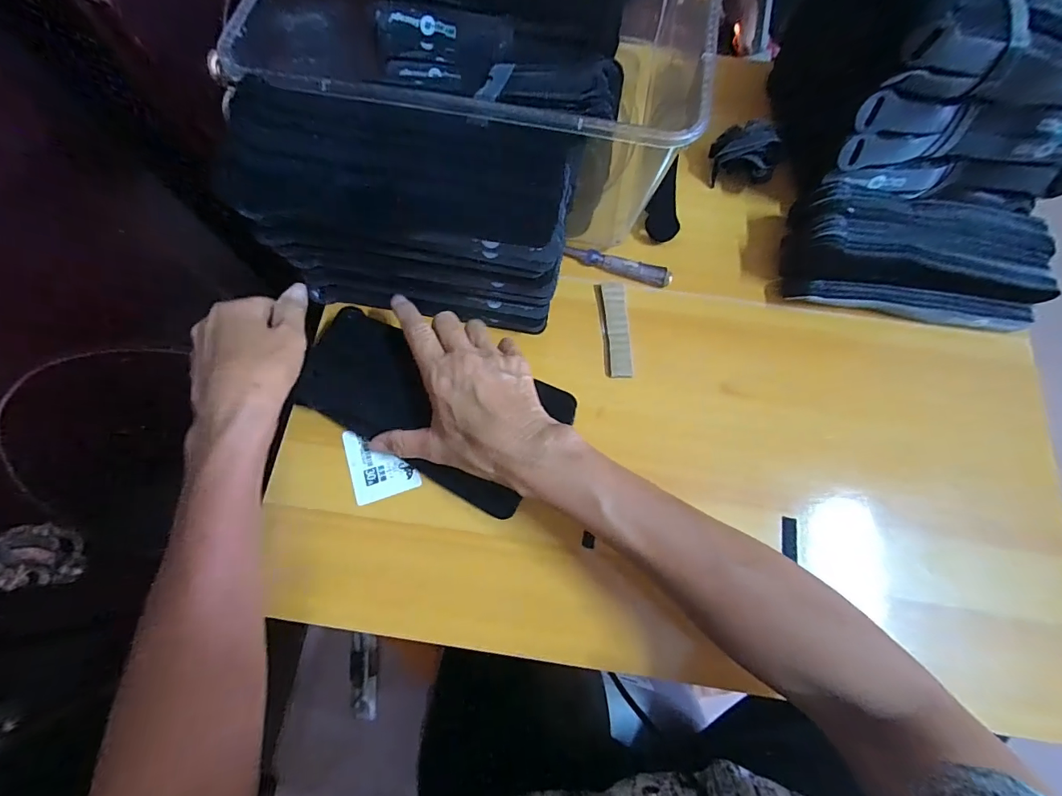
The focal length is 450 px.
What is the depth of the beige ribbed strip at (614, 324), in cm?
37.6
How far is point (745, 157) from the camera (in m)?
0.39
